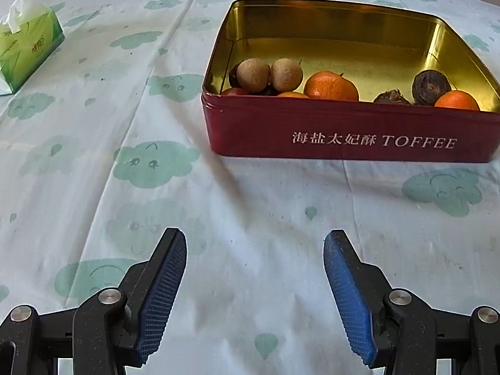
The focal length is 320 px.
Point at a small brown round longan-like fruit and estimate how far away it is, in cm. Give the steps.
Position in the image: (253, 73)
Edges: (236, 75), (269, 75)
Size in pixels = 269 - 236 = 33 px
Physical size: about 2.4 cm
Distance from the camera = focal length * physical size / size in pixels = 320 * 2.4 / 33 = 23.3 cm
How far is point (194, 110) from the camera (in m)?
0.257
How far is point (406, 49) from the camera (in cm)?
32.4
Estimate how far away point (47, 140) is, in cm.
24.1
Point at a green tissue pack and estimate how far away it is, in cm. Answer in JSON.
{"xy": [28, 34], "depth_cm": 31.3}
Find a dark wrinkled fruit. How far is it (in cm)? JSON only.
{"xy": [429, 85], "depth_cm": 23.8}
